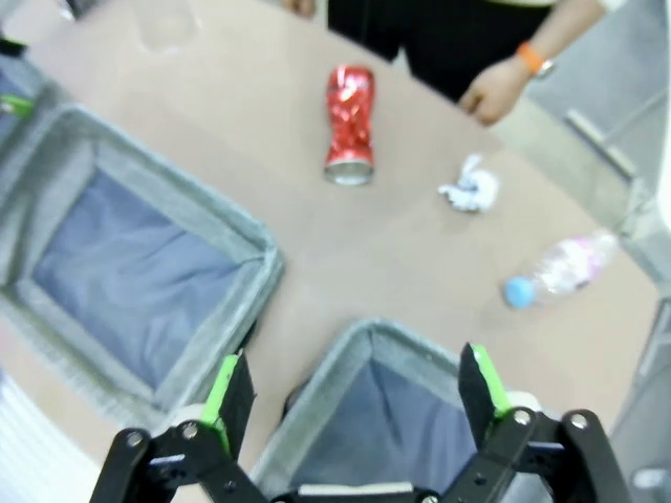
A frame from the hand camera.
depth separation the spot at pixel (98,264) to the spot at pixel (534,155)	112.7 centimeters
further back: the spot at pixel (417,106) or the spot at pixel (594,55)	the spot at pixel (594,55)
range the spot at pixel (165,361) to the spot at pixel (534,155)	164.7 centimeters
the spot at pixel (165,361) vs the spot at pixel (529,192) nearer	the spot at pixel (165,361)
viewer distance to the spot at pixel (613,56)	155.9 centimeters
